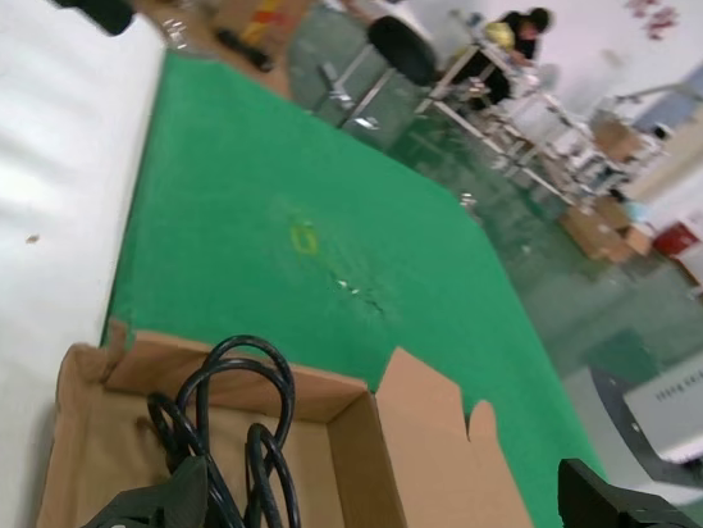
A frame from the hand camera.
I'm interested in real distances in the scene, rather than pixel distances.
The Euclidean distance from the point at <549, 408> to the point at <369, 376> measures 312 millimeters.
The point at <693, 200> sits 5876 millimeters from the camera.
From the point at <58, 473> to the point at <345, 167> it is 562 millimeters.
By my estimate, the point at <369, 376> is 466 millimeters from the camera.
